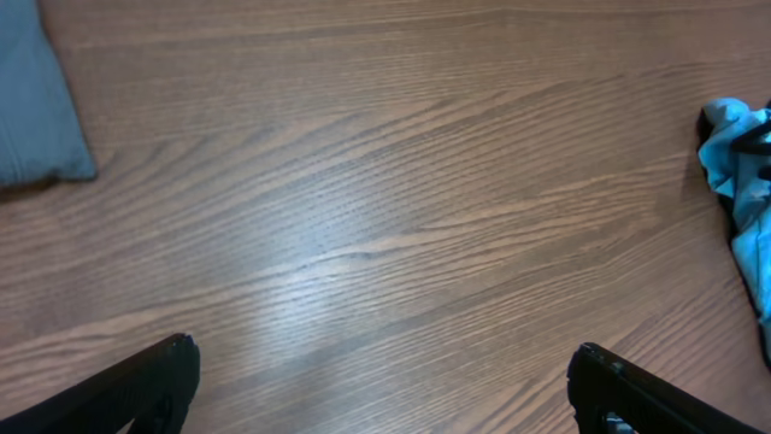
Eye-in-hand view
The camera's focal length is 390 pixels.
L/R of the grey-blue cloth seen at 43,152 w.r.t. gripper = Left.
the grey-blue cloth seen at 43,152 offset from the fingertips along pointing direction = 0.171 meters.
